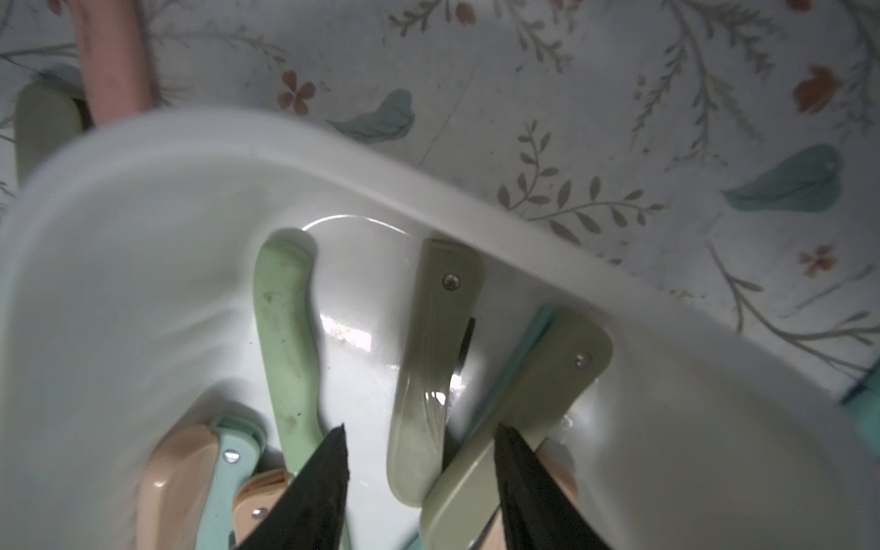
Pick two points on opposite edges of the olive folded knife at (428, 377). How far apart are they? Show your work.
Actual size ≈ 8.6 cm
Edges: (403, 502), (456, 242)
Size in the image = √((456 - 403)² + (502 - 242)²) = 265 px
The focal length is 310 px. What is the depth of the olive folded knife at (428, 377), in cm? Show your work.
Distance = focal length · actual size / size in the image = 310 · 8.6 / 265 = 10.1 cm
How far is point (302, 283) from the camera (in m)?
0.105
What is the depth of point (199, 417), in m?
0.114
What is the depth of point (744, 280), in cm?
10.3
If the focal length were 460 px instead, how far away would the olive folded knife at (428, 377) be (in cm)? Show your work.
Distance = focal length · actual size / size in the image = 460 · 8.6 / 265 = 14.9 cm
